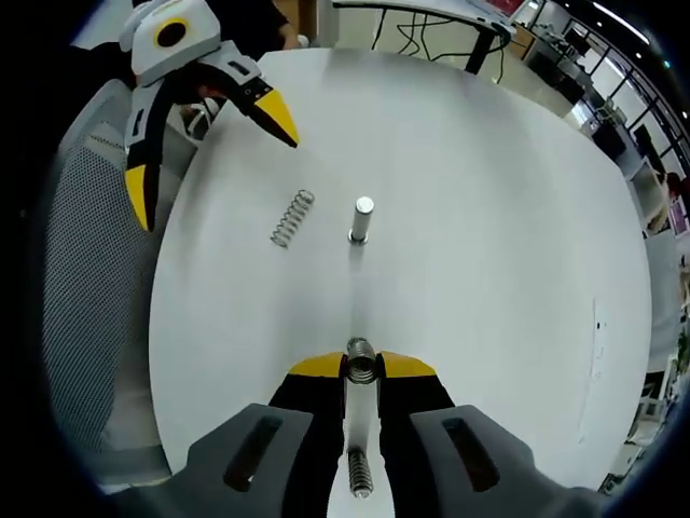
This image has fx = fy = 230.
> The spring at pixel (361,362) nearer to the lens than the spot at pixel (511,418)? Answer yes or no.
Yes.
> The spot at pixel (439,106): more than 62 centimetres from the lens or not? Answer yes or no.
No.
